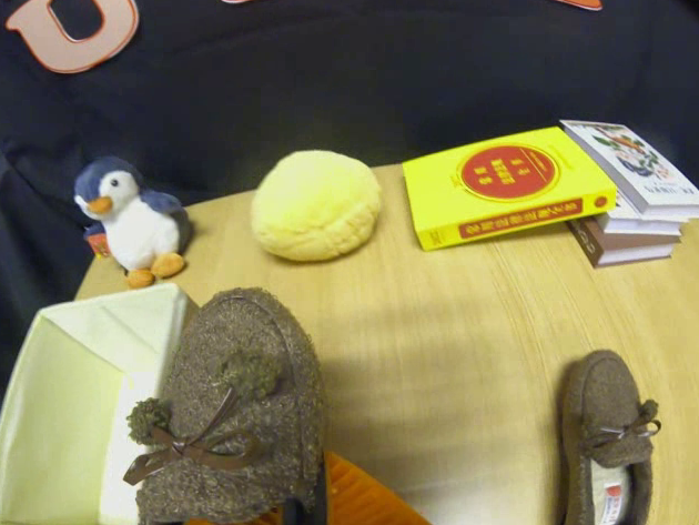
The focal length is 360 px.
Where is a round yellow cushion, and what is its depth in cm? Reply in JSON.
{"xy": [318, 193], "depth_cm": 38.9}
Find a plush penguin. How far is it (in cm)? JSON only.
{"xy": [141, 215], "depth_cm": 46.8}
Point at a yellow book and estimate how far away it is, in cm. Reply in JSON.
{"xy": [490, 188], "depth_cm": 39.0}
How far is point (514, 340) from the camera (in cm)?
32.9
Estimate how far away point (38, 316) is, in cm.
29.9
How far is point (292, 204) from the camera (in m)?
0.395
